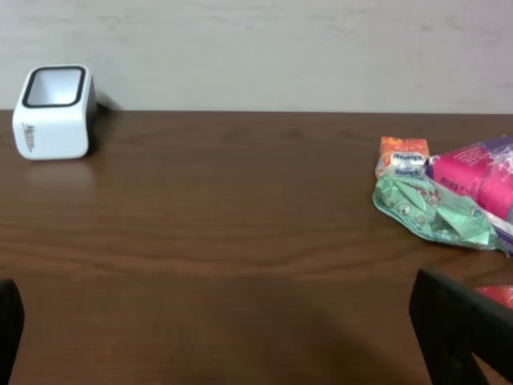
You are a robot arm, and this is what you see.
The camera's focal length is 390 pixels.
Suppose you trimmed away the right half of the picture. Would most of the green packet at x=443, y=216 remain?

No

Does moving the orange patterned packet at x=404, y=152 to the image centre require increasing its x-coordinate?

No

